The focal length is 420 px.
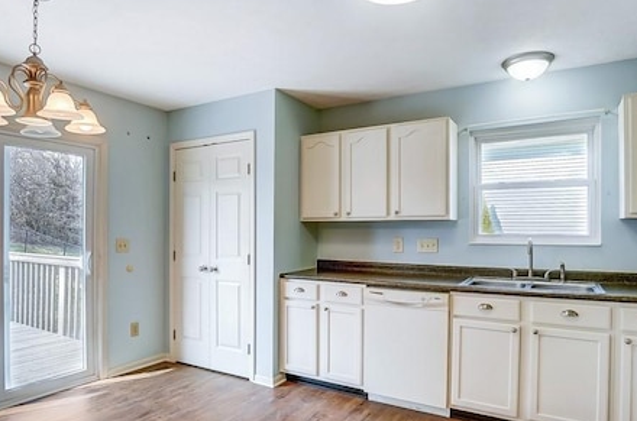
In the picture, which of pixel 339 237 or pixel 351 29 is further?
pixel 339 237

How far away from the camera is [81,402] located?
2986 mm

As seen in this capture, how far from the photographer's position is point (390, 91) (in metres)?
3.58

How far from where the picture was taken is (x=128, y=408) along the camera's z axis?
2.90 meters

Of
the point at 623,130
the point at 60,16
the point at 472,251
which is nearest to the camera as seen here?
the point at 60,16

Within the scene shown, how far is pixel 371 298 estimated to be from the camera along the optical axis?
3119mm

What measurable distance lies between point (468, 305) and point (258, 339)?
67.5 inches

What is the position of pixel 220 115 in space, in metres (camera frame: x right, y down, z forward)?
(-0.88, -0.86, 3.78)

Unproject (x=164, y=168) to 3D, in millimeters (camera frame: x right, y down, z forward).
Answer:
(-1501, -404, 4059)

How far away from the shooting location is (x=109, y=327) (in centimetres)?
354

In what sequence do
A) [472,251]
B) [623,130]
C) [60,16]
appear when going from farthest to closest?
[472,251] > [623,130] > [60,16]

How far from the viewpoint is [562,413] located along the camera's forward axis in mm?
2499

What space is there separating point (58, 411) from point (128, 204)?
1701 mm

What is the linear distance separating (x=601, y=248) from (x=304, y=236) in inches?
90.4

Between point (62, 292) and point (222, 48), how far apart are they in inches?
91.2

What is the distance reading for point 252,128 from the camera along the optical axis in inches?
141

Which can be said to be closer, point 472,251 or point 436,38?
point 436,38

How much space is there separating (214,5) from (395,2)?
915mm

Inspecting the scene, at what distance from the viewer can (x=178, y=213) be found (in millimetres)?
4009

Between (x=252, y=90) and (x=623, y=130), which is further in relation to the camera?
(x=252, y=90)

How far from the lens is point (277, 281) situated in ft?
11.4

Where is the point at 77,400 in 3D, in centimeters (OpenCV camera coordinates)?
(-179, 141, 304)

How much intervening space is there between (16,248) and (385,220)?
281 centimetres
